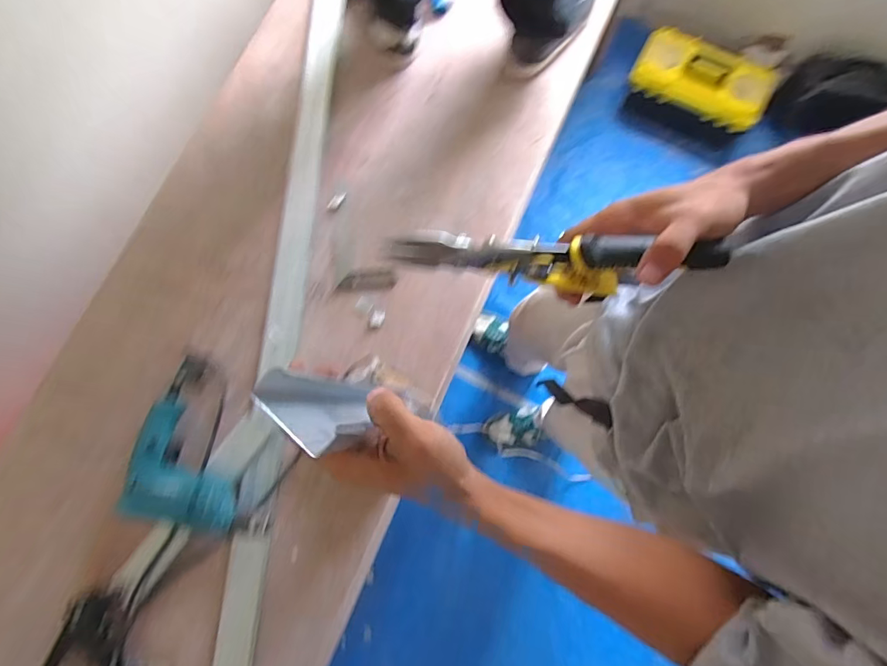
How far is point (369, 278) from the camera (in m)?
0.78
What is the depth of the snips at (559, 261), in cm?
32.8
